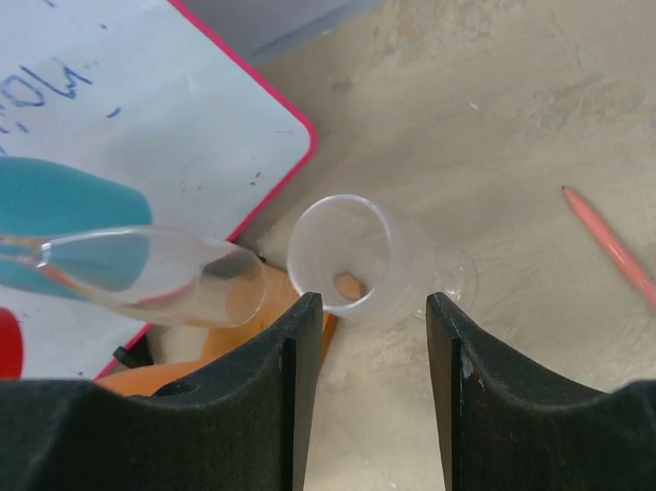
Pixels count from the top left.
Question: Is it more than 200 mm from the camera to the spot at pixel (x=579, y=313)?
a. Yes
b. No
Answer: a

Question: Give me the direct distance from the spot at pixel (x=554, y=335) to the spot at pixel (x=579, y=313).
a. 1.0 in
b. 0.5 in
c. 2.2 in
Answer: a

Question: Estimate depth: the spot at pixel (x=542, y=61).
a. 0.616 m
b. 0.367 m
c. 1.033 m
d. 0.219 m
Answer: b

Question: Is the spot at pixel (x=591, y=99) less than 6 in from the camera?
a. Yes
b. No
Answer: b

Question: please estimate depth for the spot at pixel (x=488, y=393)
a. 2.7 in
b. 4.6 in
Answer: a

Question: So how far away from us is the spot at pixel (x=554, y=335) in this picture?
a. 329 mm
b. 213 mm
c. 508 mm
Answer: a

